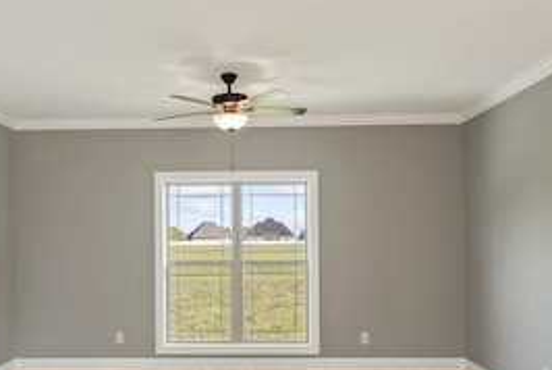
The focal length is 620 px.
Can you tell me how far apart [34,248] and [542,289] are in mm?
5128

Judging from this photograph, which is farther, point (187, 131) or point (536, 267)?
point (187, 131)

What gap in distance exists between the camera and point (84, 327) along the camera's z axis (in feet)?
22.0

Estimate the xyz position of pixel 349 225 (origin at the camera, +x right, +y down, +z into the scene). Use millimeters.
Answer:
(795, 464, 6903)

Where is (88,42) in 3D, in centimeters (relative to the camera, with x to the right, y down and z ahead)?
(-128, -95, 425)

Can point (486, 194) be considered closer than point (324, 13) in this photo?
No

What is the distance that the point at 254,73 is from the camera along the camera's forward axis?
5.10 metres

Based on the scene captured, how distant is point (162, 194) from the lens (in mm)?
6914

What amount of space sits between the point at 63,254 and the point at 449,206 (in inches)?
169

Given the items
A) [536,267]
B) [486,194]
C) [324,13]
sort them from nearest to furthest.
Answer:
1. [324,13]
2. [536,267]
3. [486,194]

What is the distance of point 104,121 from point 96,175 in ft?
1.97

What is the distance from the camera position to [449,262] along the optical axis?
6.86 meters

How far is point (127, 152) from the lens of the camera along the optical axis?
22.7ft

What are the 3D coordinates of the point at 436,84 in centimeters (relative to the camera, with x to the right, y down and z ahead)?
(139, -86, 565)

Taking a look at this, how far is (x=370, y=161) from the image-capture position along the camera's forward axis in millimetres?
6958

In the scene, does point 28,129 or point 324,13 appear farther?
point 28,129

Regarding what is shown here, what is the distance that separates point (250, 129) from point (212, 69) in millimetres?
2037

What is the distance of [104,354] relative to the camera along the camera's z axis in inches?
263

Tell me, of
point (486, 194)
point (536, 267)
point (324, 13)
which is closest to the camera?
point (324, 13)

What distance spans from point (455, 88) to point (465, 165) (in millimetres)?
1327

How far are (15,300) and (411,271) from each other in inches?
173

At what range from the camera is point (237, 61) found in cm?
475

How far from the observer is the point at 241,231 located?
6999mm
